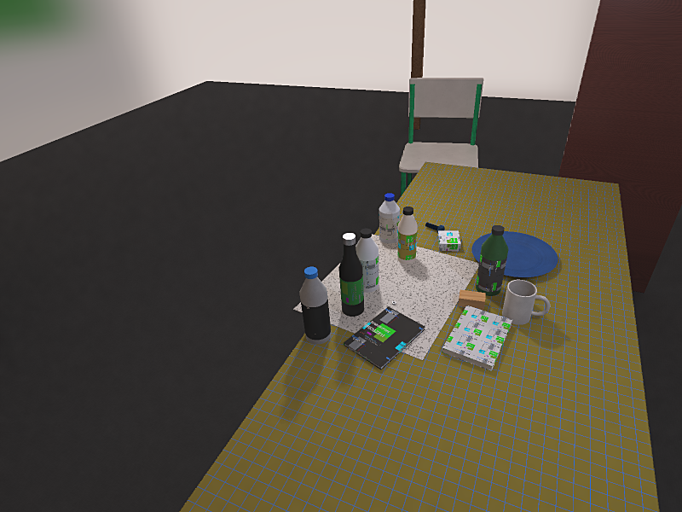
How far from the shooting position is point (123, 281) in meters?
2.555

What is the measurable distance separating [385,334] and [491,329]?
0.840 feet

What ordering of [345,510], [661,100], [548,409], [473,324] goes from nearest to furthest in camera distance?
1. [345,510]
2. [548,409]
3. [473,324]
4. [661,100]

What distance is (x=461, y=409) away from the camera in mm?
918

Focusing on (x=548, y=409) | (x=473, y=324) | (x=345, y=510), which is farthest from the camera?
(x=473, y=324)

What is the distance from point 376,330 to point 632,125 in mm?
1529

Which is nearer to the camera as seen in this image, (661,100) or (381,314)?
(381,314)

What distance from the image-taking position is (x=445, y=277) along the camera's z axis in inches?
50.34

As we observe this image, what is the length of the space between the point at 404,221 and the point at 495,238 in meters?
0.264

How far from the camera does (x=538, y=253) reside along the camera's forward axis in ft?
4.391

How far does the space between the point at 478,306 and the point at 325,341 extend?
0.411 metres

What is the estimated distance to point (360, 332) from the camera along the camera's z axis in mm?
1104

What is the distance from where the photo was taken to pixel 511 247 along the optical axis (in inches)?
54.30

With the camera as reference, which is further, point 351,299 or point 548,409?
point 351,299

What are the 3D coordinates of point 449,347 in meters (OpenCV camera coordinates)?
(0.254, 0.214, 1.037)

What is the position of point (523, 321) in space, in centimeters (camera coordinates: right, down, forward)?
(45.5, 16.2, 110.2)

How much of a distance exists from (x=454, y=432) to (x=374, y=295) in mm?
447

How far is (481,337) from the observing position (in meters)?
1.058

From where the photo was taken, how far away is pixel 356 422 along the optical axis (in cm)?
90.6

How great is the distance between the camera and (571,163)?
2.021m

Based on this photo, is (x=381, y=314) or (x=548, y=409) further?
(x=381, y=314)

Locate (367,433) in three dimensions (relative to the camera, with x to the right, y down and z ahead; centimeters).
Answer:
(5.2, 35.4, 88.6)

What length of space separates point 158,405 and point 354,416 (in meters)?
1.226
